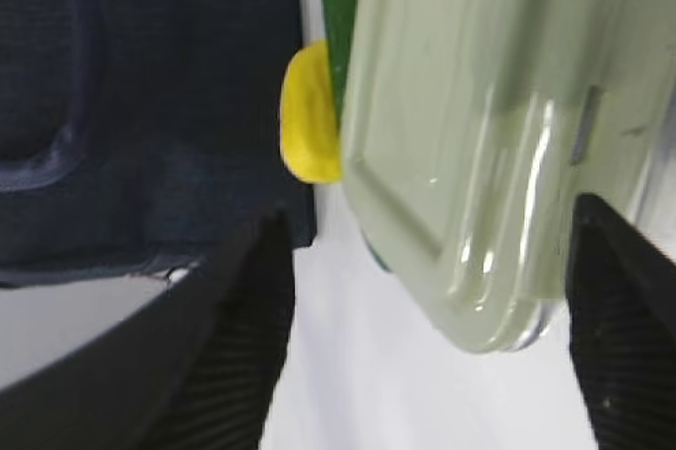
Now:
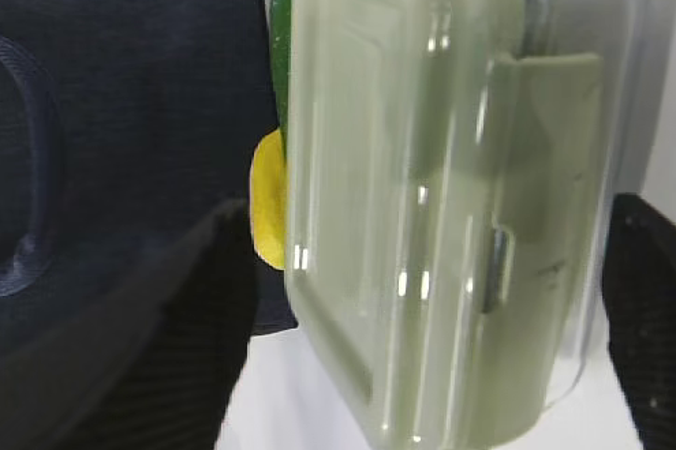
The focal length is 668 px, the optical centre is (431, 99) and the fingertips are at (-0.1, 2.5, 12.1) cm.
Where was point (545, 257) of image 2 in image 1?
[632, 119]
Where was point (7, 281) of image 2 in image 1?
[43, 171]
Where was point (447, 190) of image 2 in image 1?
[550, 46]
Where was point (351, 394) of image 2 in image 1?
[414, 261]
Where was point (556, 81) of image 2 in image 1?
out of view
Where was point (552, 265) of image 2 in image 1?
[635, 128]
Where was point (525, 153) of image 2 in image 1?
[631, 12]
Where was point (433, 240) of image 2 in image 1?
[528, 94]
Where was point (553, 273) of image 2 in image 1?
[634, 136]
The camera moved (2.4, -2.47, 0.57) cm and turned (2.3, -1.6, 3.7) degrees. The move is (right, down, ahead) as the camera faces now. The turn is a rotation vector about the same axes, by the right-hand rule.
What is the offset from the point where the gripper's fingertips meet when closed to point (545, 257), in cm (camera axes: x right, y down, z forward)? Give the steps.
Match in image 1: (632, 119)
Lens distortion: small
With the camera's turn undone = (632, 119) rotated by (-2.3, 1.6, -3.7) degrees = (655, 132)
Parallax in y = 132 - 257 = -125 px
Pixels from centre = 132 - 99 = 33 px
Depth = (focal length * move down - pixels from centre * move ahead) / parallax = (668 * (-2.47) - 33 * 0.57) / (-125) = (-1649.96 - 18.81) / (-125) = -1668.77 / (-125) = 13.4 cm
Right of the camera = (x - centre x) * depth / focal length = (545 - 431) * 13.4 / 668 = 2.3 cm
Down from the camera = (y - centre y) * depth / focal length = (257 - 99) * 13.4 / 668 = 3.2 cm
From the fingertips = (right, down, depth) - fingertips = (2.3, 3.2, 13.4) - (-0.1, 2.5, 12.1) = (2.4, 0.7, 1.3) cm
Between the fingers? maybe
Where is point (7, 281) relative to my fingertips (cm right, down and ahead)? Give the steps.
Match in image 1: (43, 171)
Lens distortion: small
With the camera's turn undone = (43, 171) rotated by (-2.3, 1.6, -3.7) degrees = (72, 221)
Parallax in x = 72 - 7 = 65 px
Pixels from centre = 72 - 431 = -359 px
Depth = (focal length * move right - pixels from centre * move ahead) / parallax = (668 * 2.4 - (-359) * 0.57) / 65 = (1603.2 - (-204.63)) / 65 = 1807.83 / 65 = 27.8 cm
Right of the camera ≈ -17.5 cm
Down from the camera ≈ 7.5 cm
From the fingertips = (right, down, depth) - fingertips = (-17.5, 7.5, 27.8) - (-0.1, 2.5, 12.1) = (-17.4, 5.0, 15.7) cm
Between the fingers? no
